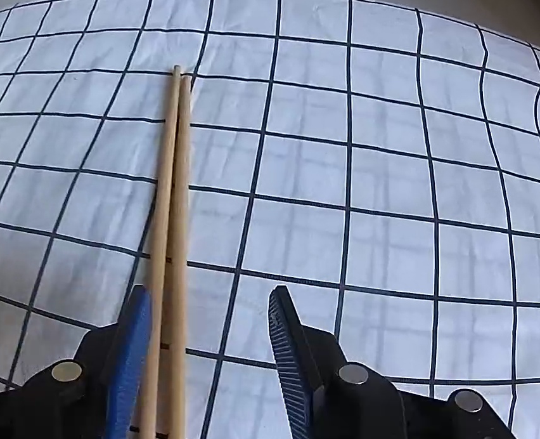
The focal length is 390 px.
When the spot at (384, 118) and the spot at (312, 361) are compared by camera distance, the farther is the spot at (384, 118).
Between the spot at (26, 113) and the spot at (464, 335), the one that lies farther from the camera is the spot at (26, 113).
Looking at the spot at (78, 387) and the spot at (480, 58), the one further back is the spot at (480, 58).
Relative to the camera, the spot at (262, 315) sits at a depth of 16.4 centimeters.
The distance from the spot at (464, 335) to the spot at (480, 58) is 17.4 centimeters.
